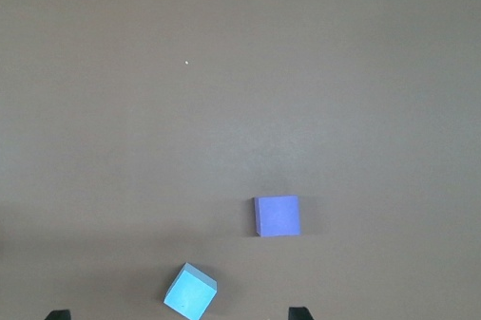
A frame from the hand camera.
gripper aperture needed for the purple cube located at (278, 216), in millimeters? roughly 67 millimeters
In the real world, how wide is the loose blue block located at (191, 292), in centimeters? roughly 6.5 centimeters
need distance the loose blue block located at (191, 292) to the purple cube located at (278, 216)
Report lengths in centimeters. roughly 17.5 centimeters
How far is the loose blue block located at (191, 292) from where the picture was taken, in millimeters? roughly 556 millimeters
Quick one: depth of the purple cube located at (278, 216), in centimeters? roughly 55.5 centimeters
